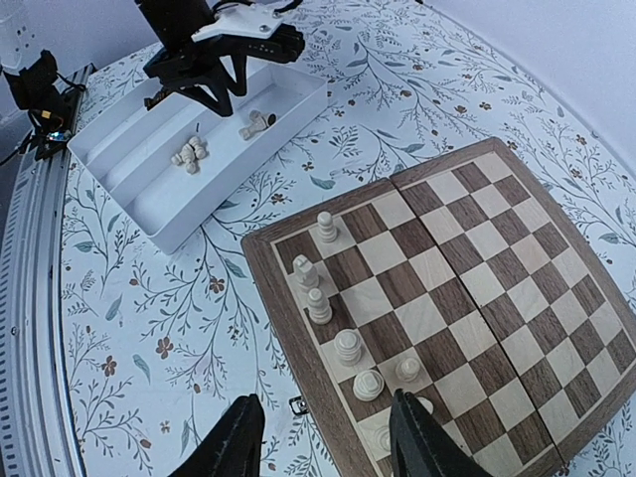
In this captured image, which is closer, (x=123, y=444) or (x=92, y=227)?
(x=123, y=444)

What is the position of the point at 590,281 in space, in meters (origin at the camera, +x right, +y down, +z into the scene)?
(0.240, 0.040, 0.231)

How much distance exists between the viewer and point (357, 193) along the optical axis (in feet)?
0.968

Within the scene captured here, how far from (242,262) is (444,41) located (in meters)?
0.484

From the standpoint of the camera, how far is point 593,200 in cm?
30.1

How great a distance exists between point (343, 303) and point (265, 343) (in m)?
0.072

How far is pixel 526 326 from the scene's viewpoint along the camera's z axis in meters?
0.221

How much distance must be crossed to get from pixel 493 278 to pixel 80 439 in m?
0.388

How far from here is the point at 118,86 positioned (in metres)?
0.500

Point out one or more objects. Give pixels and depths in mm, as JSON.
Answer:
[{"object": "board", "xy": [477, 268], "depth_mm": 250}]

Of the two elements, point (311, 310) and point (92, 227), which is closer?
point (311, 310)

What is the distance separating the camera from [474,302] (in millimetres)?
236

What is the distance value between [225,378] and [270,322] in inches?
2.46

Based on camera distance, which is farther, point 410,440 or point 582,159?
point 582,159

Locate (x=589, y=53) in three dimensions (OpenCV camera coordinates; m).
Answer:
(0.387, -0.262, 0.328)

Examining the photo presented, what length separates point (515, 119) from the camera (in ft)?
1.219

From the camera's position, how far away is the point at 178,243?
12.22 inches

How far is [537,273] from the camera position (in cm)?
24.2
